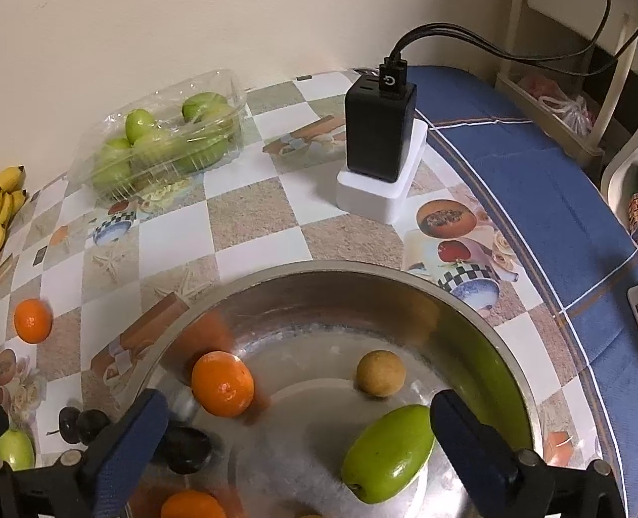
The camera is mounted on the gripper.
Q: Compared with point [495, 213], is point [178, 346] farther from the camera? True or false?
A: False
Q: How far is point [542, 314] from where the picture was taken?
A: Point [542, 314] appears at a camera distance of 185 mm.
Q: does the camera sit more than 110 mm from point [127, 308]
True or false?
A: True
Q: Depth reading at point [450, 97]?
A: The z-distance from the camera to point [450, 97] is 351 mm.
